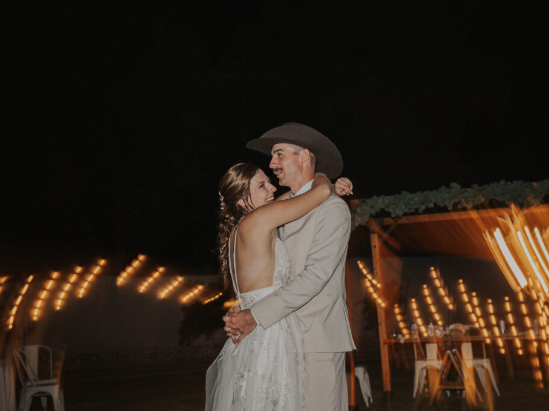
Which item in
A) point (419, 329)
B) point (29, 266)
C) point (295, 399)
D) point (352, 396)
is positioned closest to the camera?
point (295, 399)

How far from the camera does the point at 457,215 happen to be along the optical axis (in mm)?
8108

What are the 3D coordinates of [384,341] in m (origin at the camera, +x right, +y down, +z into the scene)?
(1.56, 1.94, 8.47)

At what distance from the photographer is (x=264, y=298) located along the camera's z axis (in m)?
2.72

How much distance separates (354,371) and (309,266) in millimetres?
5603

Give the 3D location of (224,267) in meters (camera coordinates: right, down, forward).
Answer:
(-0.29, 0.36, 3.42)

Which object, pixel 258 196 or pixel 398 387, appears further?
pixel 398 387

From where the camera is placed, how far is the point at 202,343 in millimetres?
14398

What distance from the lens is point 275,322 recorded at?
2.70 m

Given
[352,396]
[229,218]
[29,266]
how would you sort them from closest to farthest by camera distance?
[229,218] → [352,396] → [29,266]

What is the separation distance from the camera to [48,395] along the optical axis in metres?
9.03

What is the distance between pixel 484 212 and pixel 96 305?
9188mm

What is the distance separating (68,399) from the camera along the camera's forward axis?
31.9 ft

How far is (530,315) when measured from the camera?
15112 mm

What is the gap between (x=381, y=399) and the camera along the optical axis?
328 inches

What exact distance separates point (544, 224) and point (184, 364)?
860cm

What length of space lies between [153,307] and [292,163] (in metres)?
11.8

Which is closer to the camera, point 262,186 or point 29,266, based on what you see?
point 262,186

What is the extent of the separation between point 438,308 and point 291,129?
1443 cm

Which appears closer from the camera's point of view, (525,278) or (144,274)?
(525,278)

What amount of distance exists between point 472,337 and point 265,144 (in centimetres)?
583

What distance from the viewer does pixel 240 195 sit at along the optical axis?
3.34m

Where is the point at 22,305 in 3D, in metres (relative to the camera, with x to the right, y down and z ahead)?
(-5.21, 2.07, 12.42)
